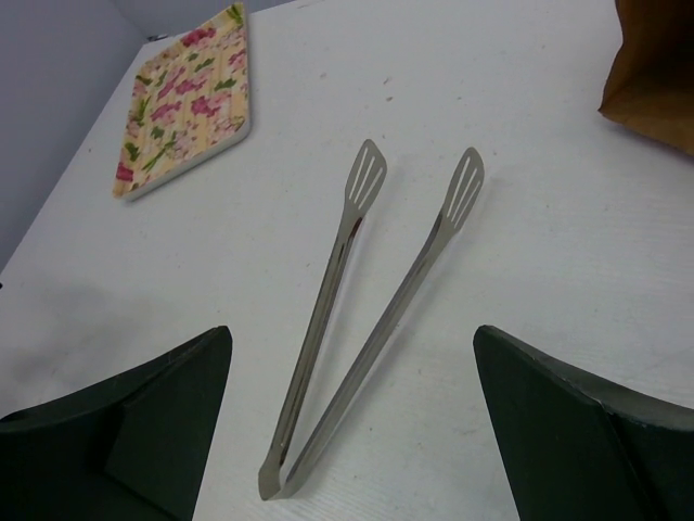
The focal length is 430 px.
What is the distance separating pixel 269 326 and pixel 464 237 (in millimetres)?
172

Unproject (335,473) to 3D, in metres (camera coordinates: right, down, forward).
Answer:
(-0.013, 0.134, 0.275)

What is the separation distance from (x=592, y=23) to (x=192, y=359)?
1.302 ft

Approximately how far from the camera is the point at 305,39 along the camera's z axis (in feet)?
1.727

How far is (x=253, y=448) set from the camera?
1.016 feet

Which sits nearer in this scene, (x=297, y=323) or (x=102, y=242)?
(x=297, y=323)

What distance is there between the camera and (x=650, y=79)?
0.283m

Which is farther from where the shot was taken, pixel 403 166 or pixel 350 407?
pixel 403 166

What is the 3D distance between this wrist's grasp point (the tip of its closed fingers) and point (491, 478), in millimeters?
152

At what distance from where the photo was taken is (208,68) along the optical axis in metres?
0.598

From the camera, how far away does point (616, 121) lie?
279 mm

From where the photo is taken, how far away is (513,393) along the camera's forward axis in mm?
113

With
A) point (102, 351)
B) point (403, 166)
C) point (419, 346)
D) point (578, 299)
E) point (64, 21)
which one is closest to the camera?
point (578, 299)

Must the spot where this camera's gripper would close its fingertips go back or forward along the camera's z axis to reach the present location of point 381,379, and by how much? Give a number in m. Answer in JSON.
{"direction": "forward", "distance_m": 0.140}

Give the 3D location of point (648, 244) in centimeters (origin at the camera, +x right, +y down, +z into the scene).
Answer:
(17.5, -1.3, 25.1)

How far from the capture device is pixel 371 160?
13.87 inches

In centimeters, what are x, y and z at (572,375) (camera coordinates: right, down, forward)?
(5.3, 2.6, 10.3)

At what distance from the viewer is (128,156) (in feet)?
1.907

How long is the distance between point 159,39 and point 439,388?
807mm

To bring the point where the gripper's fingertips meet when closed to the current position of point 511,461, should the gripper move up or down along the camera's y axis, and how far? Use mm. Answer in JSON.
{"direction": "down", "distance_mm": 34}

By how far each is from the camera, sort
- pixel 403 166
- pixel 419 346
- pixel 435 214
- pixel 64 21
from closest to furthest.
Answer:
pixel 419 346 < pixel 435 214 < pixel 403 166 < pixel 64 21

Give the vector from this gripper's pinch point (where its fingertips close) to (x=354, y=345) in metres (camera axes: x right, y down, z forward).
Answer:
(0.000, 0.039, 0.161)

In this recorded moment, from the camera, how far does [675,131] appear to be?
0.858 feet

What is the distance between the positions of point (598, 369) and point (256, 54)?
0.542m

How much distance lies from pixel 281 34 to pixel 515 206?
425 millimetres

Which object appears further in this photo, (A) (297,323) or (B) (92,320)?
(B) (92,320)

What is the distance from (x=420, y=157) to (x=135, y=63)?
652mm
